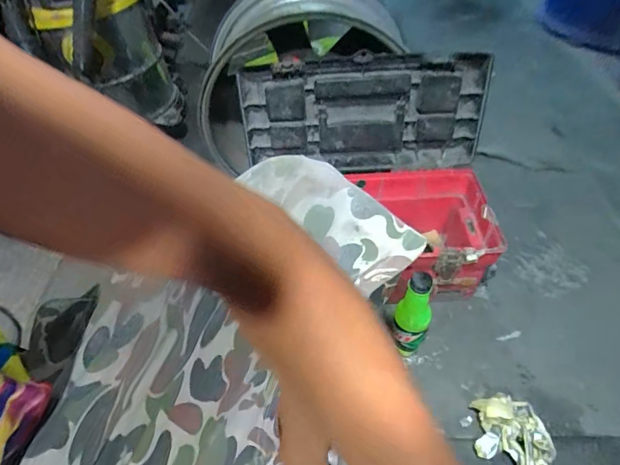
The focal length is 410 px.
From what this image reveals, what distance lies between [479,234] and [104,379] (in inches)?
25.00

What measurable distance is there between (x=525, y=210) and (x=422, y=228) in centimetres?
24.3

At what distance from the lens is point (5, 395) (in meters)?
0.199

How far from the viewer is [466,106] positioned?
731 millimetres

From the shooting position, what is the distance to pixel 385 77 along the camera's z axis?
0.722m

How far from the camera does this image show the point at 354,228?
0.333 m

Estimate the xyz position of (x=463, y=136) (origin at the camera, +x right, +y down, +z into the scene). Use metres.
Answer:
(0.285, -0.178, 0.765)

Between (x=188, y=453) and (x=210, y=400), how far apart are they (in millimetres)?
35

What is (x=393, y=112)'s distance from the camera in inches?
29.91

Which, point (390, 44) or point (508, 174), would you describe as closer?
point (390, 44)

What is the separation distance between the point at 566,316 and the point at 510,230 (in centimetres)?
20.7

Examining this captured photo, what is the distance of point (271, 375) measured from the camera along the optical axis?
0.331m

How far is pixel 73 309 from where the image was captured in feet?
1.209

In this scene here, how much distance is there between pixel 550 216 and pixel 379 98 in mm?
478

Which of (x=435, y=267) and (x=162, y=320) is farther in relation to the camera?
(x=435, y=267)

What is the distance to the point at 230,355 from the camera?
0.283 meters

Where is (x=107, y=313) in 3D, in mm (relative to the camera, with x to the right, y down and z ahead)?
(-148, 59, 301)

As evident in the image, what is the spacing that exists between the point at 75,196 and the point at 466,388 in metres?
0.673

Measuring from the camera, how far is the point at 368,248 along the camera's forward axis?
13.45 inches

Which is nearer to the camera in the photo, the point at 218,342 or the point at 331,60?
the point at 218,342

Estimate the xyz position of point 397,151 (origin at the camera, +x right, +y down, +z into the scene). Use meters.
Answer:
(0.171, -0.158, 0.805)

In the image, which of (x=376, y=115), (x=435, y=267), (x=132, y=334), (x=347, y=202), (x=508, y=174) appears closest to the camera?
(x=132, y=334)

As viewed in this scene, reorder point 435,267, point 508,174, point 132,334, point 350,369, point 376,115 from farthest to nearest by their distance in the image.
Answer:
point 508,174 → point 376,115 → point 435,267 → point 132,334 → point 350,369
